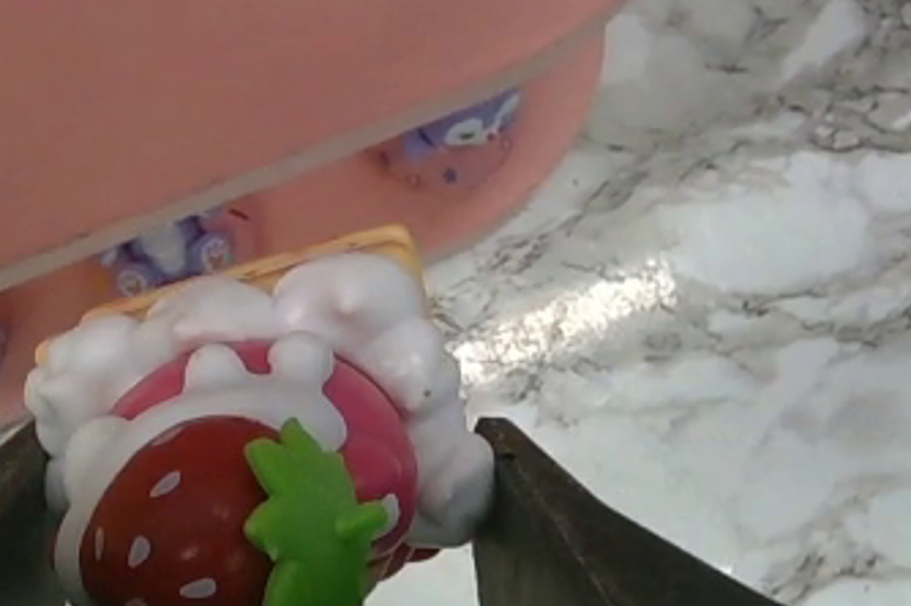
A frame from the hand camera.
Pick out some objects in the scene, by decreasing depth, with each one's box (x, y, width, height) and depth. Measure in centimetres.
1. small purple figurine: [98, 210, 139, 88]; 36.5 cm
2. small purple figurine: [376, 90, 145, 101]; 36.0 cm

